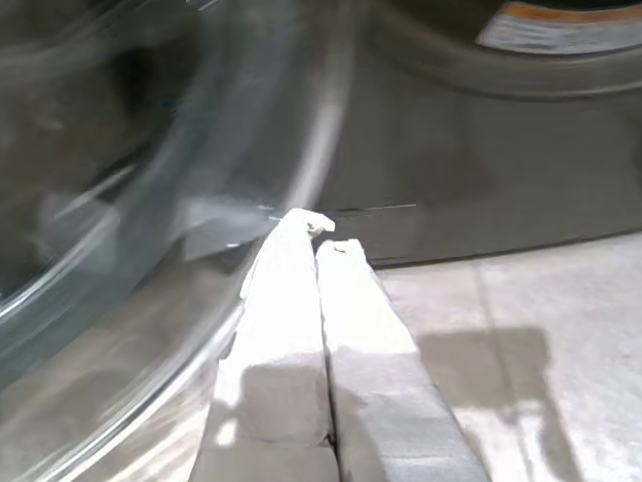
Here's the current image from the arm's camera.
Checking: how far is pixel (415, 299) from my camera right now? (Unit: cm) 77.2
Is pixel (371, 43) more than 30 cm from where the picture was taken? yep
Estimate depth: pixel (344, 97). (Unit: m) 0.536
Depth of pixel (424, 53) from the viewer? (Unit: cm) 51.4
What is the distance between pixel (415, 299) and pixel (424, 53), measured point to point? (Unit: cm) 32.9
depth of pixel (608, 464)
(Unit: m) 0.718
